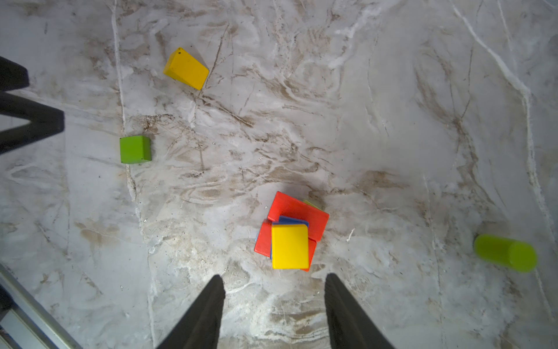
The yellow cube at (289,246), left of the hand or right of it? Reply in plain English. The side of the gripper that the yellow cube at (289,246) is on is the right.
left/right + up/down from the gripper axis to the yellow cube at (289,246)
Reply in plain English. To center the yellow cube at (289,246) on the tool axis, the gripper moves 1.4 cm right and 3.2 cm down.
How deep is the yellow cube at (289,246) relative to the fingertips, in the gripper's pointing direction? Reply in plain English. The axial distance from the jaws to the yellow cube at (289,246) is 5.3 cm.
